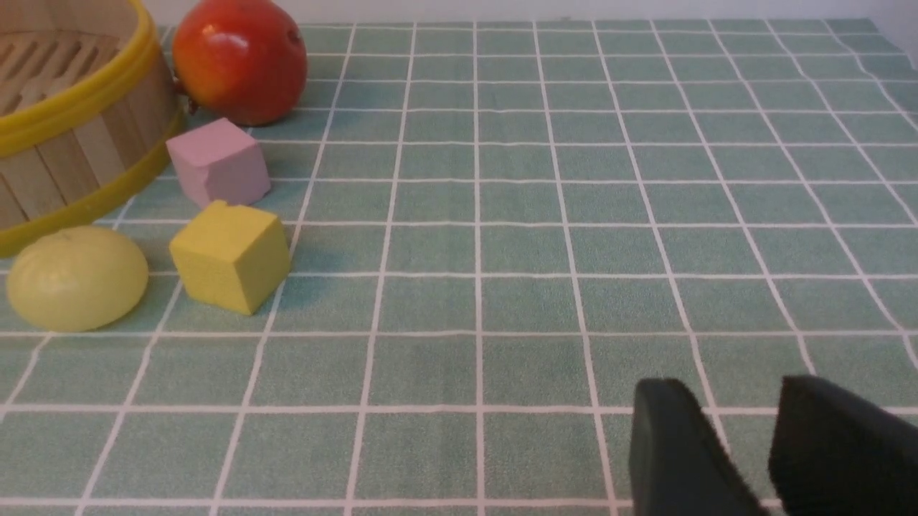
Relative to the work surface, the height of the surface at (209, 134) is 4 cm.
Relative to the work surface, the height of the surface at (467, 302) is 0 cm.
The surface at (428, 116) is 0 cm above the work surface.
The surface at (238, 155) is 3 cm above the work surface.
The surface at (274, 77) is 4 cm above the work surface.
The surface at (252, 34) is 7 cm above the work surface.
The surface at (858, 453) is 15 cm above the work surface.
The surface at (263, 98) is 3 cm above the work surface.
